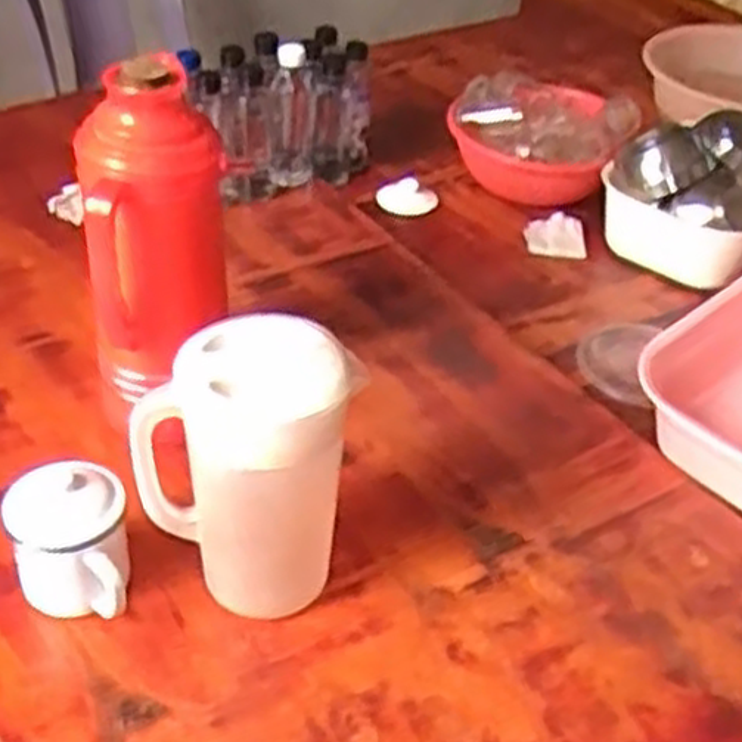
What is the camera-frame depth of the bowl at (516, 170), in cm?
150.4
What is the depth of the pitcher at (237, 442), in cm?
85.2
